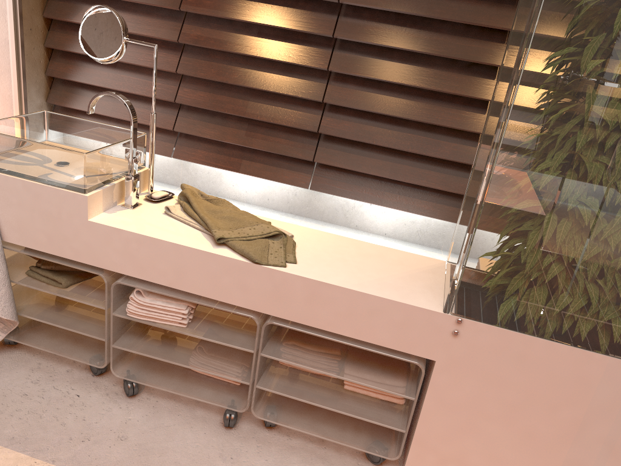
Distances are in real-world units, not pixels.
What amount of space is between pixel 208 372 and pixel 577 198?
1170 mm

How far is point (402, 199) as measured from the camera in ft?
11.2

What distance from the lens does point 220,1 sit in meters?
3.27

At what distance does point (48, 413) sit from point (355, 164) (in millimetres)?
2253

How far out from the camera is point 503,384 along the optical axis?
1457mm

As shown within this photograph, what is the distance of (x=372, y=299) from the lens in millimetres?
1468

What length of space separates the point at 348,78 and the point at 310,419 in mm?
2189

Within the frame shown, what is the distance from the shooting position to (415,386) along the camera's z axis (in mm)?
1599

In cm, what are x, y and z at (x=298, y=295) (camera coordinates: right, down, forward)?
(-3, 18, 152)

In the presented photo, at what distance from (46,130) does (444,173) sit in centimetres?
223

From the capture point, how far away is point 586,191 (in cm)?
123

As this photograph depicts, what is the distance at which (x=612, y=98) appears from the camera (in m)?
1.15

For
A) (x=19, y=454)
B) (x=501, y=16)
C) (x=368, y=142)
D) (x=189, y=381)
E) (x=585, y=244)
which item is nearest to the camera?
(x=585, y=244)

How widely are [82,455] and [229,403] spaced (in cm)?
45

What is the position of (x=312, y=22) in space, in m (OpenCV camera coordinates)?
(0.01, -1.24, 3.16)

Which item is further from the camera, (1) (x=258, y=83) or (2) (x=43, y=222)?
(1) (x=258, y=83)

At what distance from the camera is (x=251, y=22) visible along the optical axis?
3.24 m

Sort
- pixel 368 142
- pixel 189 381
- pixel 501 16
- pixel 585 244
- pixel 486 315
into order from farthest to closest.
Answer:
pixel 368 142 > pixel 501 16 > pixel 189 381 > pixel 486 315 > pixel 585 244

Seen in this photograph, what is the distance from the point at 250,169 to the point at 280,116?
0.42 metres

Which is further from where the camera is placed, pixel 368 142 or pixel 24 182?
pixel 368 142

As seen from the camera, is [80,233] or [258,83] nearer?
[80,233]

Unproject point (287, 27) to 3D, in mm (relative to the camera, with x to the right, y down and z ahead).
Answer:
(-138, -1218, 3182)

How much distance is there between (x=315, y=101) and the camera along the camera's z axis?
3.39 m
